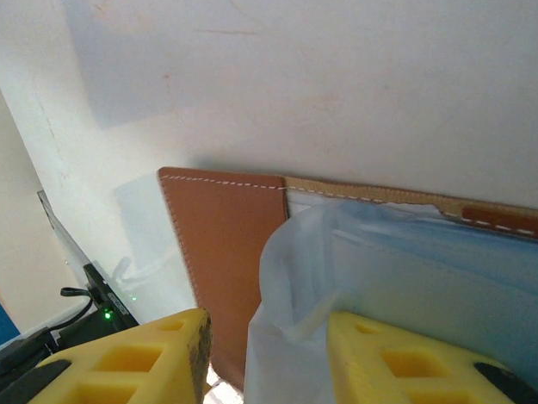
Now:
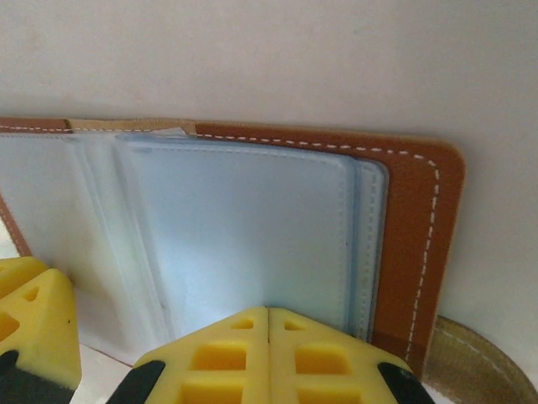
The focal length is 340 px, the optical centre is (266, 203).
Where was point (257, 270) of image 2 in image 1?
out of view
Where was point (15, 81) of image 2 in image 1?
[275, 128]
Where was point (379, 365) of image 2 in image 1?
on the gripper
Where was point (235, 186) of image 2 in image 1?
out of view
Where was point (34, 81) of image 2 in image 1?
[304, 138]
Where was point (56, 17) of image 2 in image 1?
[384, 87]
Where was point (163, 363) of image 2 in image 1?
on the gripper
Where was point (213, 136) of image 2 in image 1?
moved
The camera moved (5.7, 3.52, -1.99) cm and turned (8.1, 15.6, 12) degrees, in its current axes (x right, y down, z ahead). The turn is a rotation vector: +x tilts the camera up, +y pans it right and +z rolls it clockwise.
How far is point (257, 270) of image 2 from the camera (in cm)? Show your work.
In image 1: out of view, so can't triangulate
Depth by eye ≈ 8.8 cm
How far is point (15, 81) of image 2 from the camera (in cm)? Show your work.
In image 1: (275, 128)
Lens distortion: small
Without the rotation = (275, 128) rotated by (-8.1, -15.6, -12) degrees = (171, 185)
Parallax in x = 171 - 15 = 156 px
Pixels from centre = 171 - 266 = -95 px
Depth = (focal length · move right - pixels from centre · move ahead) / parallax = (340 · 5.7 - (-95) · (-1.99)) / 156 = (1938 - 189.05) / 156 = 1748.95 / 156 = 11.2 cm
